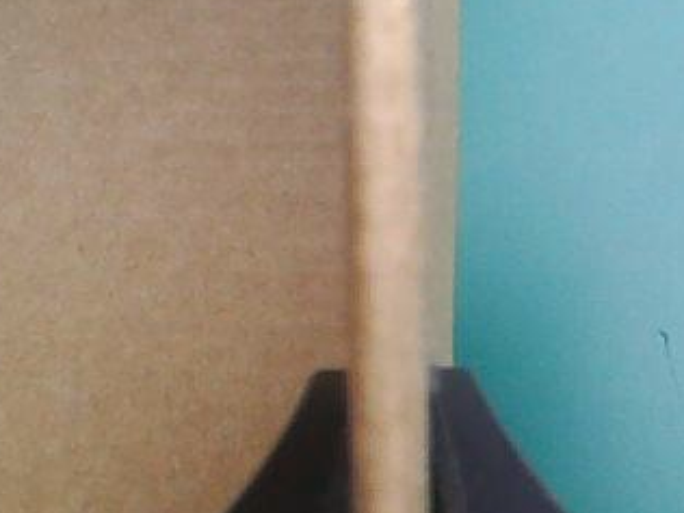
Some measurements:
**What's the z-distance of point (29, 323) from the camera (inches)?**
7.0

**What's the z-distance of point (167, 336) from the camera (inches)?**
6.9

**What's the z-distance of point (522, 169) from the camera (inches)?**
13.5

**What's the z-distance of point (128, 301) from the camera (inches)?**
6.9

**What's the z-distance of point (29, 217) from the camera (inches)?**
6.9

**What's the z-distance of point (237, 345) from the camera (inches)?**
6.8

